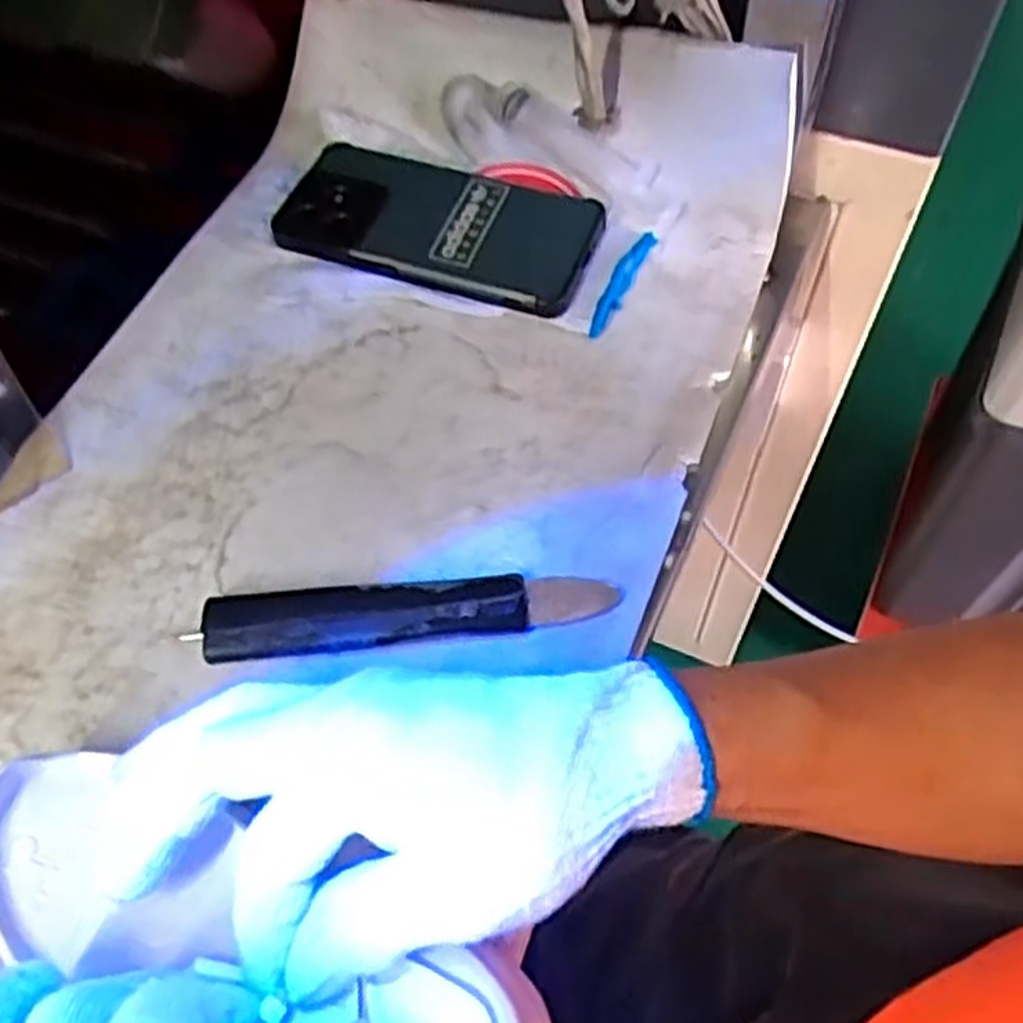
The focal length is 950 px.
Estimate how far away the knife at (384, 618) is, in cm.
39.4
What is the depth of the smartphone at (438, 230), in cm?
49.8
